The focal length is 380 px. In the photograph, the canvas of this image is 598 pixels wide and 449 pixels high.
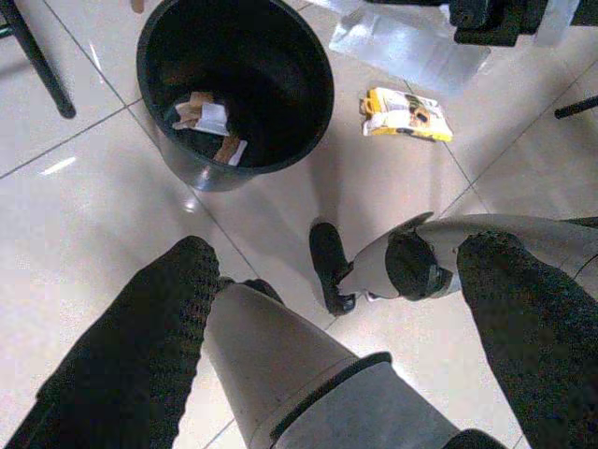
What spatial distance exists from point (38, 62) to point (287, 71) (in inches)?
13.71

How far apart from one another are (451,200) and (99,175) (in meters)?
0.702

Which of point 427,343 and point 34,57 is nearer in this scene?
point 34,57

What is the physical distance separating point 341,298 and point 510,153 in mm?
591

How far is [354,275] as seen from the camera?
23.16 inches

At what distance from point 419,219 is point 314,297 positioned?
0.344 m

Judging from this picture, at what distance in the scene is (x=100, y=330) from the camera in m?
0.066

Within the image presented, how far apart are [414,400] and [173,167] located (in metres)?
0.543

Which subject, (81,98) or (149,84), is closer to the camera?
(149,84)

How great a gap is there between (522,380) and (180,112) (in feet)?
2.161

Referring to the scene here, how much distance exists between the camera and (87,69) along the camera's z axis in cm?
60.8

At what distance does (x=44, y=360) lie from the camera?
0.576 metres

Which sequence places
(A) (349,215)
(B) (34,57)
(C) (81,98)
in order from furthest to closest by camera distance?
(A) (349,215)
(C) (81,98)
(B) (34,57)

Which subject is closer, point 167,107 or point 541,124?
point 167,107

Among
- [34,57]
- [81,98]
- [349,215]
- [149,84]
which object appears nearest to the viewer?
[149,84]

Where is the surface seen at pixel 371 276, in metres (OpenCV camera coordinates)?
(0.093, 0.070, 0.517)

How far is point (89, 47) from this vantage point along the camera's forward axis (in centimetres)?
61.0

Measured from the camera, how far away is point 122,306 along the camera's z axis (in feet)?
0.233

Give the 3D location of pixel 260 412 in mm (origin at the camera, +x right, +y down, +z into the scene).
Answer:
(-20, 86, 175)

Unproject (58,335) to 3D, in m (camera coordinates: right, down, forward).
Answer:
(-0.377, 0.170, 0.583)

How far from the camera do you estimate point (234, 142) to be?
0.660 m

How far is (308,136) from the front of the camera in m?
0.511

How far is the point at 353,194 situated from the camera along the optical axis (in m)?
0.759
